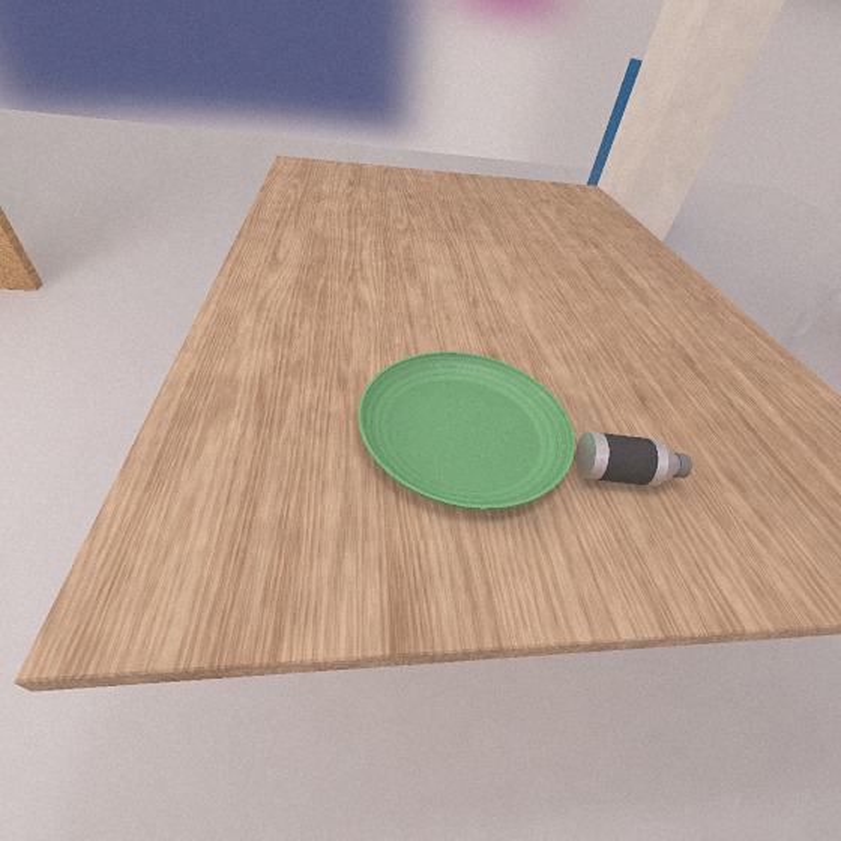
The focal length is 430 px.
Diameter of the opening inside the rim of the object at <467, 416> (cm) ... 26.9 centimeters
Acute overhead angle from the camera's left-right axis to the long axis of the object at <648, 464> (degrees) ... 3°
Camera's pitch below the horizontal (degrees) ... 44°
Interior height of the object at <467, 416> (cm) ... 2.4 centimeters
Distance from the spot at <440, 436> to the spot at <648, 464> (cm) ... 24.5 centimeters
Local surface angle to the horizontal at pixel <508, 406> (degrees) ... 2°
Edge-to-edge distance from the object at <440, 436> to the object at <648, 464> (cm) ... 0.6 centimeters
